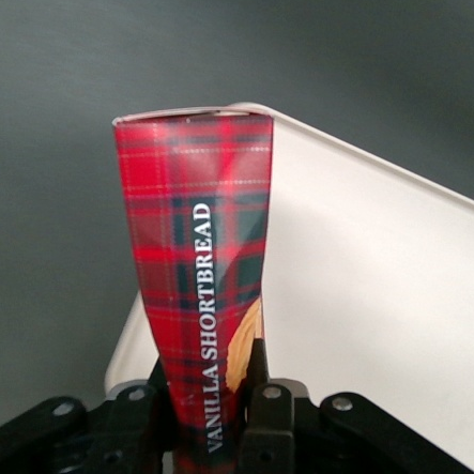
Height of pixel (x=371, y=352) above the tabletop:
0.0 centimetres.
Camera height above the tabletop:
32.5 centimetres.
